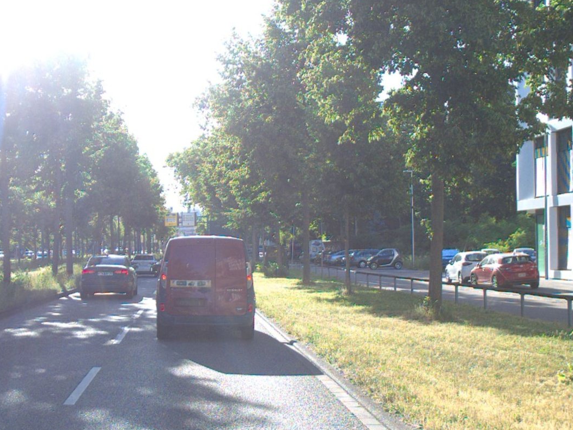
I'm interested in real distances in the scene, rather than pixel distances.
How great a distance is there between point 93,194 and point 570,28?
126 feet

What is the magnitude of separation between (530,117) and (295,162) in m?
15.7

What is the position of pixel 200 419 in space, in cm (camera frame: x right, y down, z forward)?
(-79, 180, 805)

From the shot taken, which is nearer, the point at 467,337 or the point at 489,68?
the point at 467,337

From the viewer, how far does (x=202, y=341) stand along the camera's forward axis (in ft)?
48.8

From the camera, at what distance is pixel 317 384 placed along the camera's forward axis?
10.3 metres

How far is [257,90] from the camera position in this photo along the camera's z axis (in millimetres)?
37062

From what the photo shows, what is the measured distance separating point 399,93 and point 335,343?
610 cm

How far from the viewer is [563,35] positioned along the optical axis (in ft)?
37.1

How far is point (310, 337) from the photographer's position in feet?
49.0

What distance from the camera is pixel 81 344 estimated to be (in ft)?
46.8

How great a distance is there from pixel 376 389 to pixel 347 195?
60.9 ft

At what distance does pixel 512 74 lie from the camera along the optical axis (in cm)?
1743

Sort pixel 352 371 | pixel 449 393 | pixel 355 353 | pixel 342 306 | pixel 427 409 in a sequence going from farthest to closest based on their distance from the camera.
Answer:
pixel 342 306 → pixel 355 353 → pixel 352 371 → pixel 449 393 → pixel 427 409

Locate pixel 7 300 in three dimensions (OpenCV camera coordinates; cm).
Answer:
(-708, 206, 2184)

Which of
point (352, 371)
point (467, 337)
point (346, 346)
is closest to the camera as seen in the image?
point (352, 371)

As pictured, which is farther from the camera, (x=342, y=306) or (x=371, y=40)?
(x=342, y=306)

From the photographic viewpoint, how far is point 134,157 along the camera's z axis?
5707 centimetres

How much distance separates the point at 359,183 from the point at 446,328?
39.8 ft

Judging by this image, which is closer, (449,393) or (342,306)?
(449,393)

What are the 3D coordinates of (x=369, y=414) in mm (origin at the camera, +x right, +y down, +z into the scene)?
(788, 1819, 8442)

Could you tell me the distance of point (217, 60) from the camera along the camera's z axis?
3751 cm

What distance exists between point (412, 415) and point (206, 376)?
3450 millimetres
